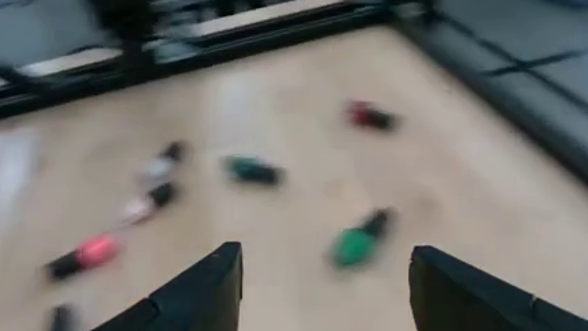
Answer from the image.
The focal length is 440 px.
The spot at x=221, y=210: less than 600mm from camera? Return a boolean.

true

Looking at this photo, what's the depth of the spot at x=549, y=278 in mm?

around 300mm

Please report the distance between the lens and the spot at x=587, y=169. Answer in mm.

around 357mm

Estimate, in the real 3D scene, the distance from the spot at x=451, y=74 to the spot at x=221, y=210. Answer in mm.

around 320mm

